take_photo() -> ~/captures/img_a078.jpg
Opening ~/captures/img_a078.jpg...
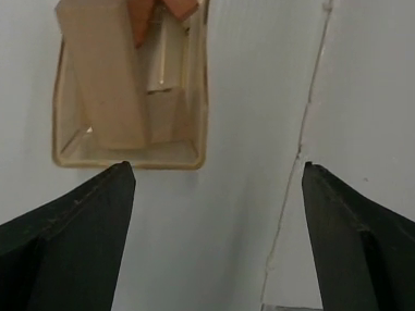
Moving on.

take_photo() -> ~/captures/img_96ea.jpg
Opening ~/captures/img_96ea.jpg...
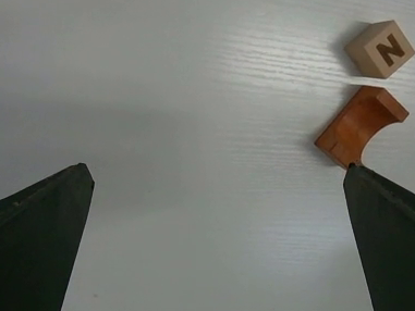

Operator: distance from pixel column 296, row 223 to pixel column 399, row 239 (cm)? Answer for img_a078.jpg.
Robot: 24.5 cm.
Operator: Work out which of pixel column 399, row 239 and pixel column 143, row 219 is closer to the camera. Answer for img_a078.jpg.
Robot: Pixel column 399, row 239.
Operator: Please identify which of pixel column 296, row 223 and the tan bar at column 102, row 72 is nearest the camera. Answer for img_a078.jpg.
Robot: The tan bar at column 102, row 72.
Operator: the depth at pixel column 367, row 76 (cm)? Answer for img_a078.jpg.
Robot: 29.7 cm.
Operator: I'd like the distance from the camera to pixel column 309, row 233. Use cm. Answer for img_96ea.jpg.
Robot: 33.7 cm.
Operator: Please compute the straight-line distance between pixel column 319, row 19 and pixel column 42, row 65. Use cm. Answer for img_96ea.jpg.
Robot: 19.5 cm.
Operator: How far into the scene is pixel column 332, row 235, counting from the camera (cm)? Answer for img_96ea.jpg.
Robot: 34.1 cm.
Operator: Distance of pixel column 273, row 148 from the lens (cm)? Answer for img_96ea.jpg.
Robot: 31.8 cm.
